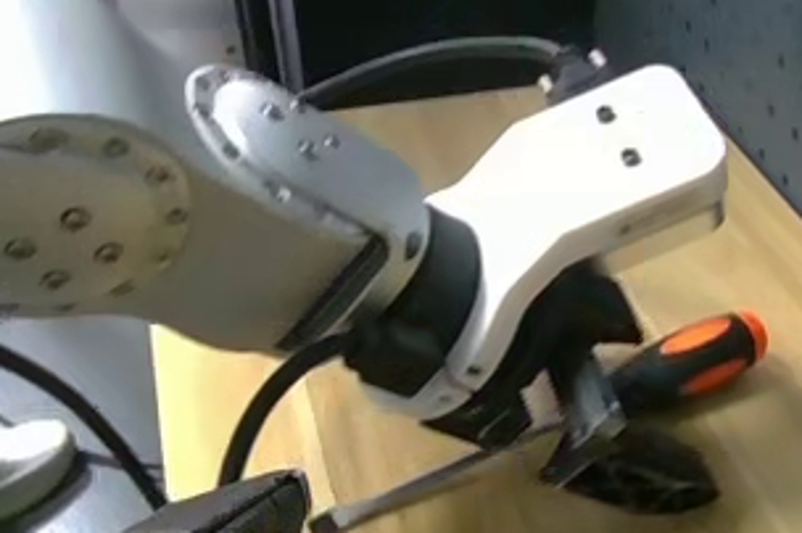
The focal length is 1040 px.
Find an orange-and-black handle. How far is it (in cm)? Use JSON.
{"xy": [708, 354], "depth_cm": 37.3}
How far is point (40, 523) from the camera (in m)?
1.066
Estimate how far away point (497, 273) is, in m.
0.278
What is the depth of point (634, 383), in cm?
36.7
